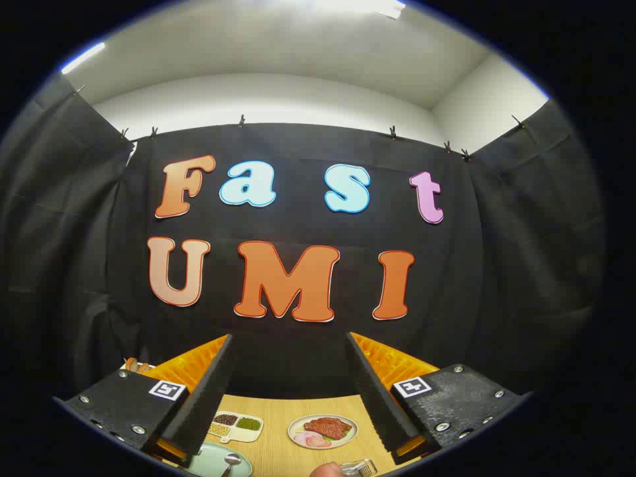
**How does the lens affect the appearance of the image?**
Wide fisheye distortion with dark corners

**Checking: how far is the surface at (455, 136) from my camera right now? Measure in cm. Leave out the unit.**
153.7

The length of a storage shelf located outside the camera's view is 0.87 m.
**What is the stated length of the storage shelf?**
The stated length of the storage shelf is 0.87 m.

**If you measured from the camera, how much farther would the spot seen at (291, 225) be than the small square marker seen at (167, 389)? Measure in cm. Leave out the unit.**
73.5

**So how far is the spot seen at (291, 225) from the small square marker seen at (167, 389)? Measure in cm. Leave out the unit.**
74.7

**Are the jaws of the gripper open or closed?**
The jaws of the gripper are open.

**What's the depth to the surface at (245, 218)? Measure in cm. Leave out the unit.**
77.6

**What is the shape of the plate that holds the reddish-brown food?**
The plate is oval.

